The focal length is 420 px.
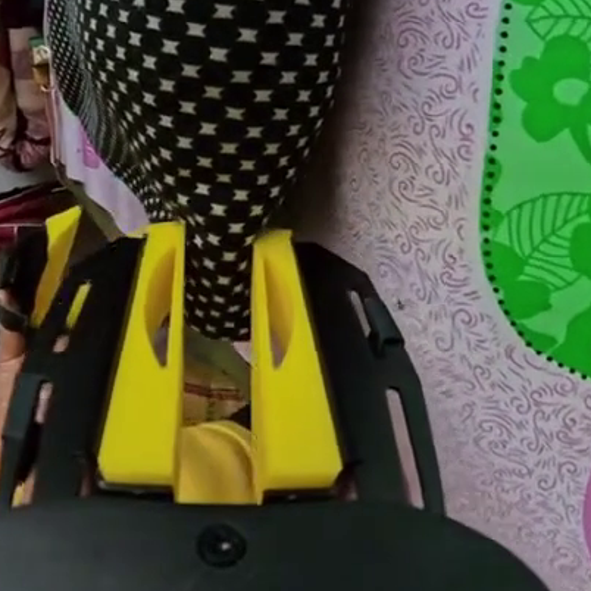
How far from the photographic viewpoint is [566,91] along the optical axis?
91 millimetres

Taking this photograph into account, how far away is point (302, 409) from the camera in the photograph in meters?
0.075

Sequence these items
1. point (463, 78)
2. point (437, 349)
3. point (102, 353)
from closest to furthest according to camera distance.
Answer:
point (102, 353)
point (463, 78)
point (437, 349)

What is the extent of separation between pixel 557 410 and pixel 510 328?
35 millimetres

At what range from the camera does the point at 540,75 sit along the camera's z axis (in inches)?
3.67

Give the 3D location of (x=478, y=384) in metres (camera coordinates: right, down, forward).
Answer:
(0.067, 0.034, 0.147)

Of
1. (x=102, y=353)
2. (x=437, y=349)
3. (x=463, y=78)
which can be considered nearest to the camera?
(x=102, y=353)

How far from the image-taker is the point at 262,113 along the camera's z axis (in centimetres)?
10.1

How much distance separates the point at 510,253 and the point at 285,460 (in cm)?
9.3

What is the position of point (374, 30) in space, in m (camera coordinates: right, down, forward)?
(0.030, -0.087, 0.122)

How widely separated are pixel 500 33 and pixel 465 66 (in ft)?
0.049

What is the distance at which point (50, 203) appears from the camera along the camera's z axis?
4.648ft

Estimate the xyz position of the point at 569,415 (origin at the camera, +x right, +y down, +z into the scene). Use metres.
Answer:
(0.094, 0.043, 0.125)

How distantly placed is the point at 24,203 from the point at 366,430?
169.0 centimetres

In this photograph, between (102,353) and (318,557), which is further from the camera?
(102,353)

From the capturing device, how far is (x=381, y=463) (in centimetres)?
7.0

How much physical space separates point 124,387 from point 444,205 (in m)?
0.108

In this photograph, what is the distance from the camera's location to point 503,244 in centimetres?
12.0

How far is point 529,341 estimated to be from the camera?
0.127m

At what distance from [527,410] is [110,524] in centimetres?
13.8

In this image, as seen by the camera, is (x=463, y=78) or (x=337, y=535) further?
(x=463, y=78)

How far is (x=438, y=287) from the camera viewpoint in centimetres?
14.3
